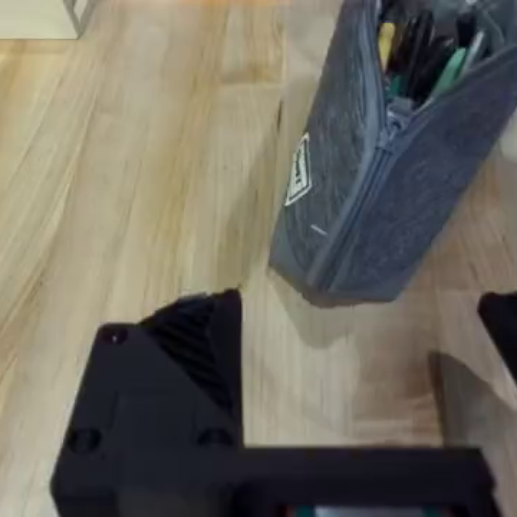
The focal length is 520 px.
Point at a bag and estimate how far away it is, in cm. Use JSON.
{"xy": [385, 164], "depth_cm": 23.2}
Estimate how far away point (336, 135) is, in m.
0.255
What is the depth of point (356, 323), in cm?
28.2
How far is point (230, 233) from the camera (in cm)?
31.9
